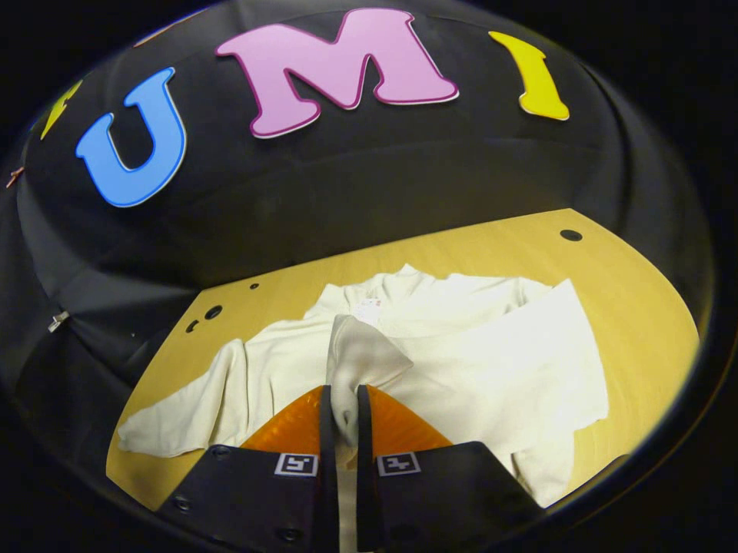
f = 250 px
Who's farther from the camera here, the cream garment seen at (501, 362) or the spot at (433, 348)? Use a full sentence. When the cream garment seen at (501, 362) and the spot at (433, 348) are compared by camera distance, the farther is the spot at (433, 348).
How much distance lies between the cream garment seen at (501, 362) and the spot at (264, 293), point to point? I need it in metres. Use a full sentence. A string stretched from the cream garment seen at (501, 362) to the spot at (264, 293) would measure 0.487 metres.
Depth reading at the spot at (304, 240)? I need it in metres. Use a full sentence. The spot at (304, 240) has a depth from the camera of 0.523 metres.
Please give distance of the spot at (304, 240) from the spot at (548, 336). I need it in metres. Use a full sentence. The distance from the spot at (304, 240) to the spot at (548, 336) is 0.491 metres.
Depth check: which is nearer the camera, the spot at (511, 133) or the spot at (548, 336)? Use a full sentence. When the spot at (511, 133) and the spot at (548, 336) are compared by distance to the camera, the closer is the spot at (548, 336).
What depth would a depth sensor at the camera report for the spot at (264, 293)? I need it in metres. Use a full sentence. Measured from the camera, the spot at (264, 293) is 0.523 metres away.
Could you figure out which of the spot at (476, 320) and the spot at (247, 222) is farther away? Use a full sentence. Of the spot at (476, 320) and the spot at (247, 222), the more distant from the viewpoint is the spot at (247, 222).
